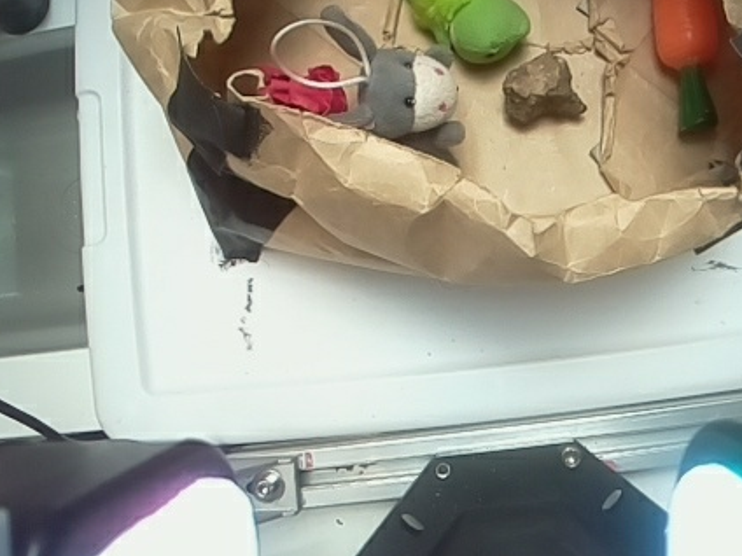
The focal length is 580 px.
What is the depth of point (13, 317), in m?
0.360
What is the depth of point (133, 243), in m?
0.300
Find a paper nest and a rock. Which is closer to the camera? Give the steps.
Paper nest: pixel (436, 205), depth: about 17.7 cm
Rock: pixel (541, 88), depth: about 27.5 cm
Compare the depths: 17.7 < 27.5
Closer: paper nest
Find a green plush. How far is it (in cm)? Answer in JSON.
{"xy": [466, 2], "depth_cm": 28.1}
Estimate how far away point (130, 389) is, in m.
0.295
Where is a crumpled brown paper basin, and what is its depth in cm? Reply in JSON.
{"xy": [489, 221], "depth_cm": 17.4}
